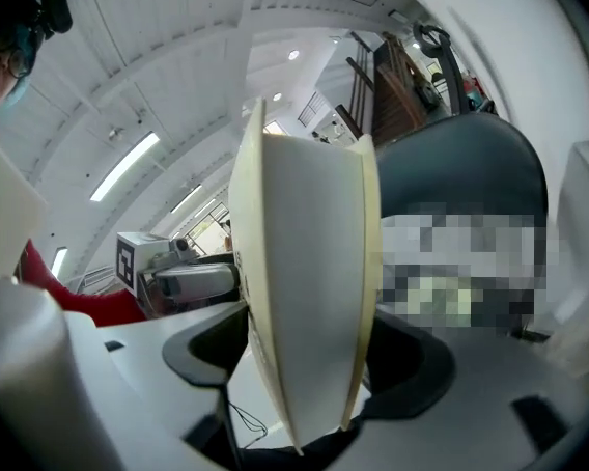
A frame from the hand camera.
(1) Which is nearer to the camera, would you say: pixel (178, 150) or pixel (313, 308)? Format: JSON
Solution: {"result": "pixel (313, 308)"}
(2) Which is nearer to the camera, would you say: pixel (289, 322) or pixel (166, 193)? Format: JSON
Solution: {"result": "pixel (289, 322)"}
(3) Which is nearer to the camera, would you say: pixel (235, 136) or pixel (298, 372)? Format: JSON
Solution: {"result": "pixel (298, 372)"}
